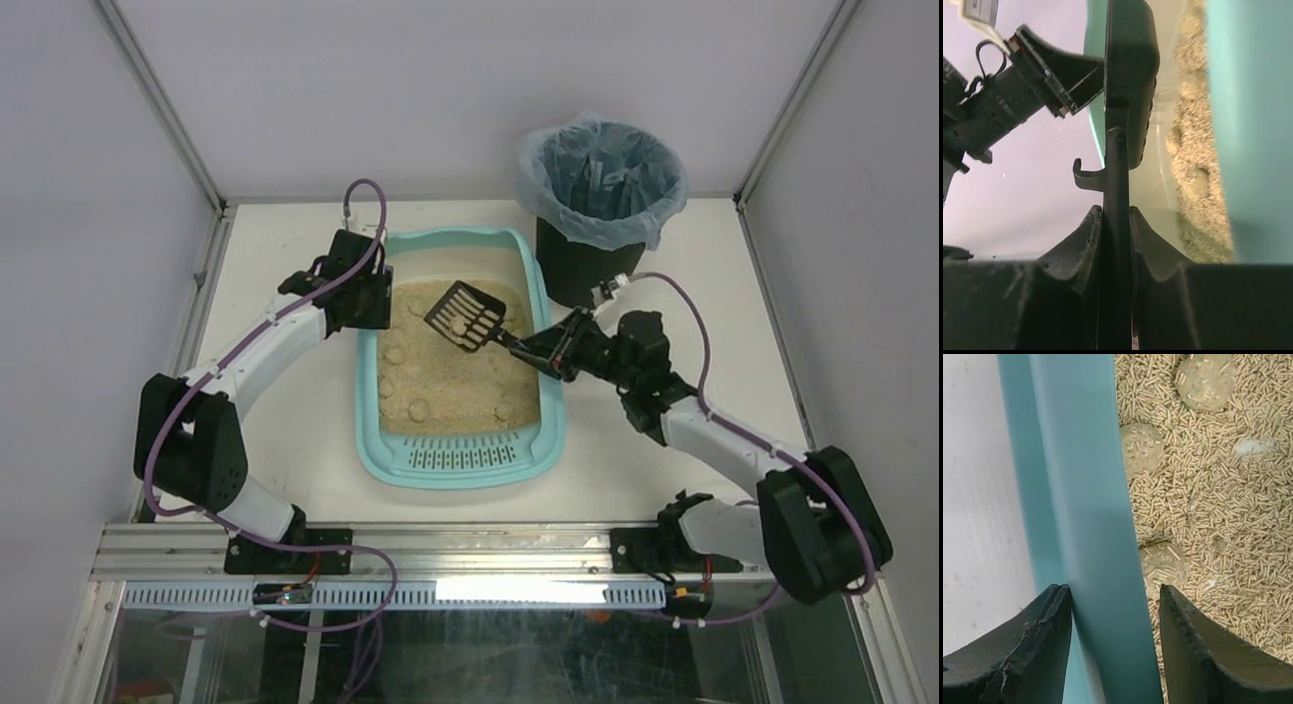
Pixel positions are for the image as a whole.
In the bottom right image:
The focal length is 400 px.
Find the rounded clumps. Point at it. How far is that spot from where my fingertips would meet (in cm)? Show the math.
Where the fingertips would meet: at (1115, 592), depth ≈ 14.9 cm
Rounded clumps: at (1204, 375), depth ≈ 20.5 cm
Ahead = object depth − fingertip depth = 20.5 − 14.9 = 5.6 cm
Right of the fingertips ≈ 4.6 cm
Down from the fingertips ≈ -10.5 cm
Total distance = √(ahead² + right² + down²) = √(5.6² + 4.6² + (-10.5)²) = 12.8 cm
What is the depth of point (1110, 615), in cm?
10.0
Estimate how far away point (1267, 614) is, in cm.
25.1
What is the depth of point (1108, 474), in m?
0.096
